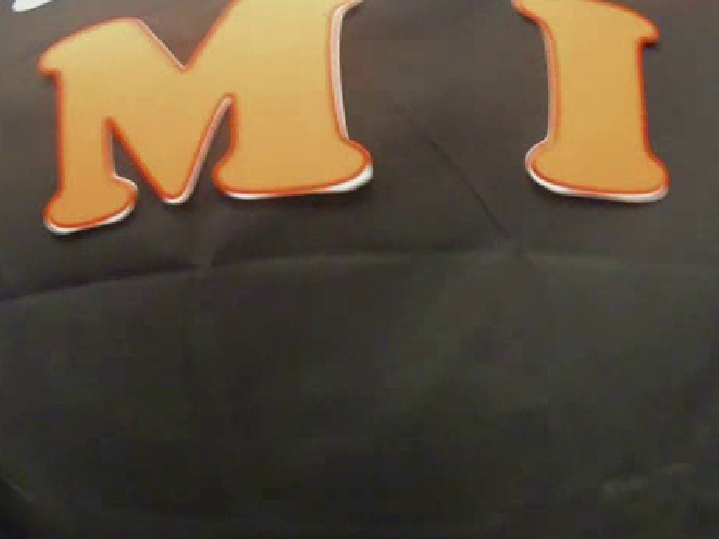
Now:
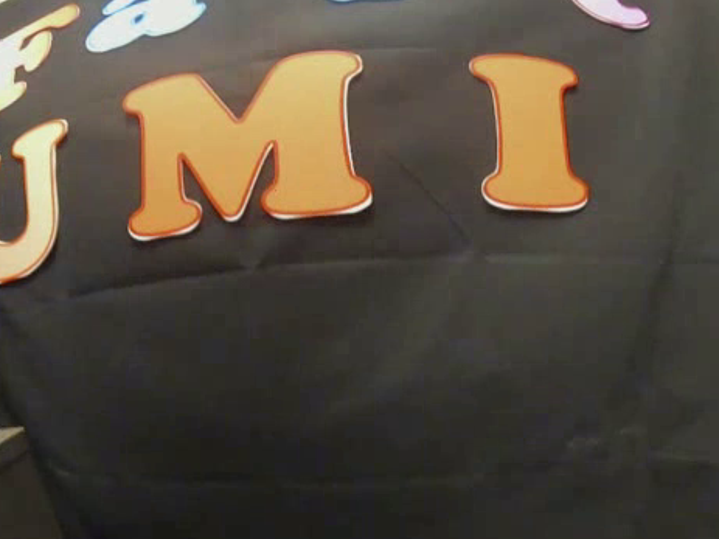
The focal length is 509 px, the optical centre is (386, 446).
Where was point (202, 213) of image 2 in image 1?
[136, 194]
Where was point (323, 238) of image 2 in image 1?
[303, 226]
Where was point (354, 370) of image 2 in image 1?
[344, 400]
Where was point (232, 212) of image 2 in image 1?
[175, 191]
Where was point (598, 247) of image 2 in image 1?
[675, 252]
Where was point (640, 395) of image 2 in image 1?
[697, 434]
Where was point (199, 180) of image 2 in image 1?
[131, 151]
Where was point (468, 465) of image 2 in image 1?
[483, 512]
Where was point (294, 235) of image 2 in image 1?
[261, 221]
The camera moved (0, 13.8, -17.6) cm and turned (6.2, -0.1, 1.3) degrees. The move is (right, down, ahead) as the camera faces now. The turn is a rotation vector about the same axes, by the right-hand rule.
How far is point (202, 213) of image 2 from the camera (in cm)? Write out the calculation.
In image 1: (136, 194)
Lens distortion: too large to triangulate
Estimated depth: about 65.4 cm
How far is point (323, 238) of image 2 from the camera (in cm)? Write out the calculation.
In image 1: (303, 226)
Lens distortion: too large to triangulate
Estimated depth: about 67.5 cm
